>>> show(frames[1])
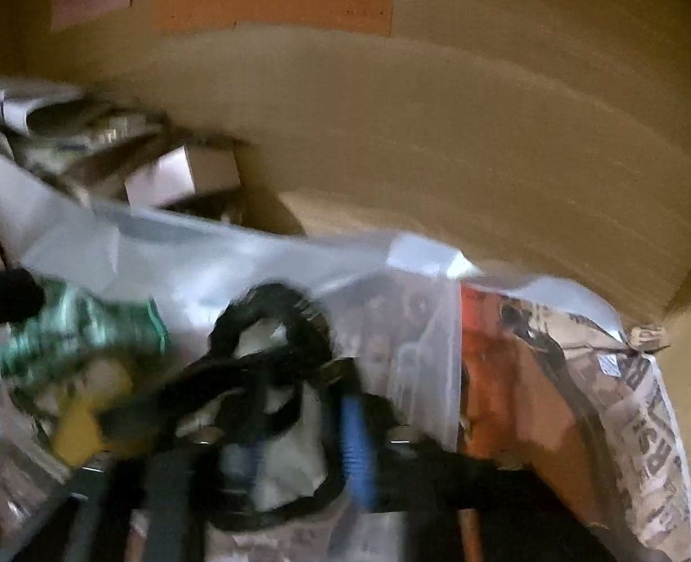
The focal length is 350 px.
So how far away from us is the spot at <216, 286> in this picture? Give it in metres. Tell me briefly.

0.238 m from the camera.

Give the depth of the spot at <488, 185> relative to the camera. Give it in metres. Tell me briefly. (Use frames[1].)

Estimated at 0.237 m.

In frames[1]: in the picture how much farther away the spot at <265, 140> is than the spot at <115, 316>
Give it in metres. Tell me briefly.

0.090 m behind.

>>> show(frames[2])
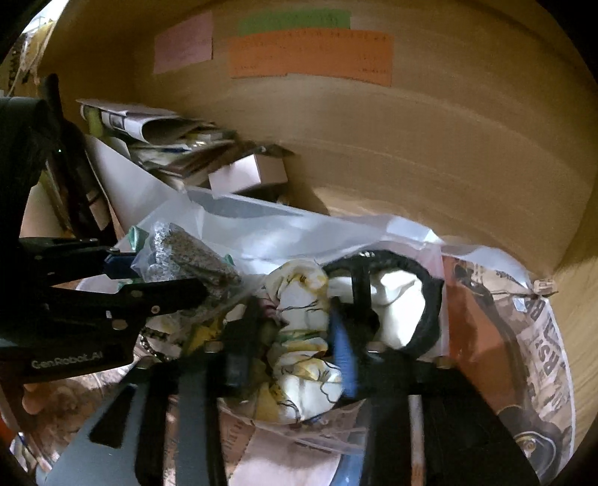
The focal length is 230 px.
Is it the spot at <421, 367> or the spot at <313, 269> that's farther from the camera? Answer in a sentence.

The more distant is the spot at <313, 269>.

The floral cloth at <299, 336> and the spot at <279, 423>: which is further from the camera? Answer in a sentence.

The farther one is the floral cloth at <299, 336>.

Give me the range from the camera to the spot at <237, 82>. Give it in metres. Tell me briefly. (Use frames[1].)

0.236 m, roughly.

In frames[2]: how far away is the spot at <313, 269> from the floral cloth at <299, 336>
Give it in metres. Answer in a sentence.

I'd say 0.032 m.

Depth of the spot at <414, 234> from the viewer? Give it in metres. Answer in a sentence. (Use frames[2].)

That's 0.258 m.

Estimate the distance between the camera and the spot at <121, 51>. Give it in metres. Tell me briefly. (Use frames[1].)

0.228 m.

